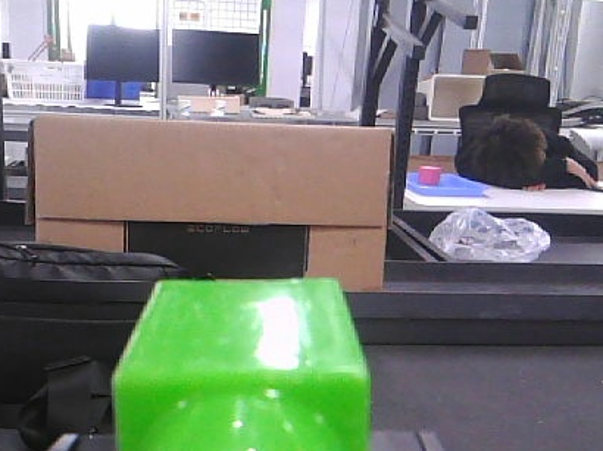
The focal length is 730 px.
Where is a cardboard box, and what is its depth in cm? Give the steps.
Location: (272, 200)
Edges: (35, 194), (386, 210)
Apparent size = √((386 − 35)² + (210 − 194)²) = 351 px
Real size ≈ 44.6 cm
Depth = focal length × real size / apparent size = 730 × 44.6 / 351 = 92.8 cm
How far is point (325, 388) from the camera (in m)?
0.09
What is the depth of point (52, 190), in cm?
89.1
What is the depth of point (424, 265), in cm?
118.1
